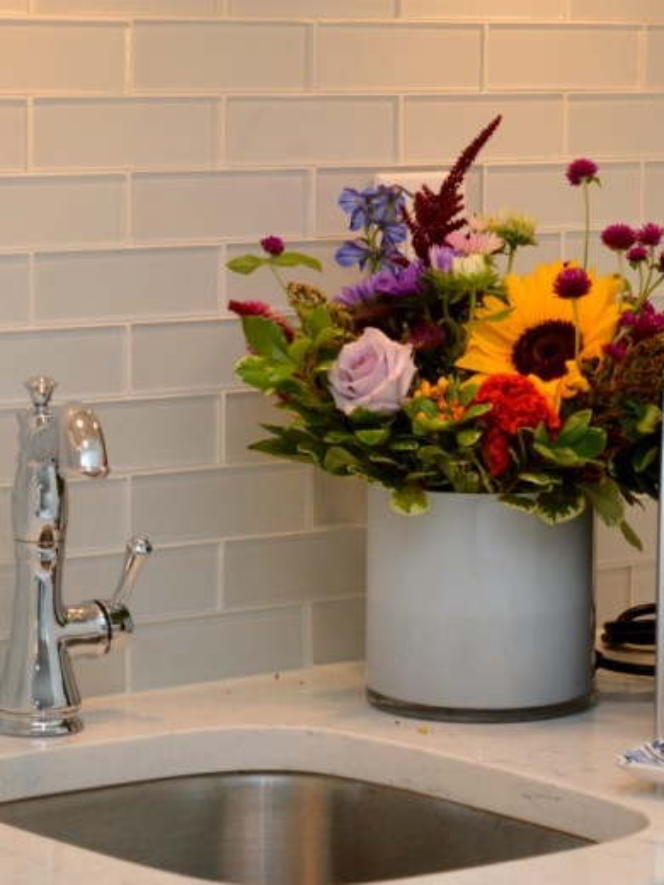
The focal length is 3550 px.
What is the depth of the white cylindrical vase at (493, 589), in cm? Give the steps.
Edges: (472, 493), (472, 721)
Real span ≈ 14.8 cm
Apparent span = 721 - 493 = 228 px
Distance from the camera = focal length * real span / apparent span = 3550 * 14.8 / 228 = 230.4 cm
